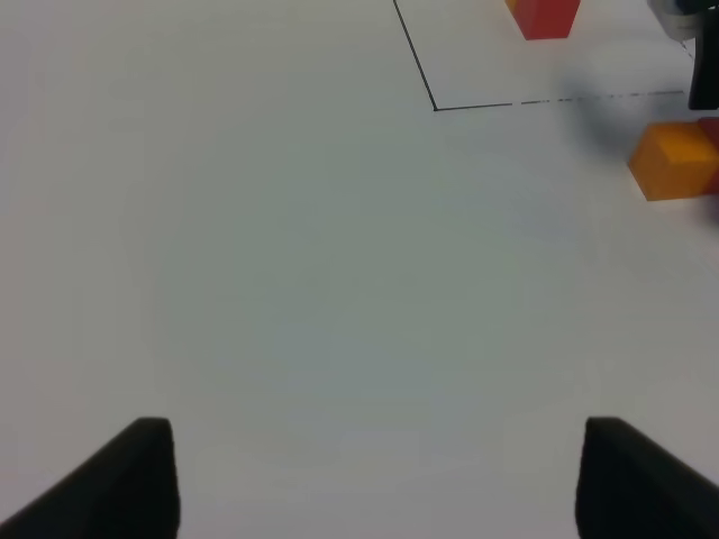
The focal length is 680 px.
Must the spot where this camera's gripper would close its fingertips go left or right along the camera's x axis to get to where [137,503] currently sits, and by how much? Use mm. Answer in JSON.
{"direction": "left", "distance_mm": 37}

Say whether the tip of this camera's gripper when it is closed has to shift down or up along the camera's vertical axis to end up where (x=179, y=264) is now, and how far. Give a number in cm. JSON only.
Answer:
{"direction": "up", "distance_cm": 3.6}

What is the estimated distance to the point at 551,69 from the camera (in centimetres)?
54.9

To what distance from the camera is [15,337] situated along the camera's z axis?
0.369 metres

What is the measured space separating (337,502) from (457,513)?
0.188 ft

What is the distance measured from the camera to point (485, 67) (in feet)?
1.789

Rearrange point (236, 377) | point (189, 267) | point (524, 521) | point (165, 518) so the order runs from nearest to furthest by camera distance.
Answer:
point (165, 518) < point (524, 521) < point (236, 377) < point (189, 267)

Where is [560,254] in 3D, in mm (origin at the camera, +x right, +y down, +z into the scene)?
(122, -12, 430)

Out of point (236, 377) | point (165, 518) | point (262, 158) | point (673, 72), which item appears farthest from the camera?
point (673, 72)

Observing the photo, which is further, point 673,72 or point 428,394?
point 673,72

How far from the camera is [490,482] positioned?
0.336 m

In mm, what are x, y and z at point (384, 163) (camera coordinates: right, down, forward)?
(13, -77, 472)

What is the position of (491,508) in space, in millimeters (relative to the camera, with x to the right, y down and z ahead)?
(60, 112, 328)

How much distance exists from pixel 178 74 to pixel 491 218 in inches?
10.25

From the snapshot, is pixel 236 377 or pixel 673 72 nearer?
pixel 236 377

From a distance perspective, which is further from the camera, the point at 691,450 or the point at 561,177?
the point at 561,177

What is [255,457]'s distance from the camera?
0.336 metres

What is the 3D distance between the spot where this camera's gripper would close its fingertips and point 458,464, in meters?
0.230

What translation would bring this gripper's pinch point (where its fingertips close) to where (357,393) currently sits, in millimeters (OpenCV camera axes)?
(-8, 33, 237)

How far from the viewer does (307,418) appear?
1.150ft

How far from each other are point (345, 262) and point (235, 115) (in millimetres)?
155

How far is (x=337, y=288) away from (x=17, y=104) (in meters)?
0.274

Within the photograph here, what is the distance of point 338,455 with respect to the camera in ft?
1.112

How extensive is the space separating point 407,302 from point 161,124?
0.734 feet

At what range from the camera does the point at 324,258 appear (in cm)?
41.6

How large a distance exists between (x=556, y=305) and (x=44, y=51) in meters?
0.420

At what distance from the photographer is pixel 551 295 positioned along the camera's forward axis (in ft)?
1.342
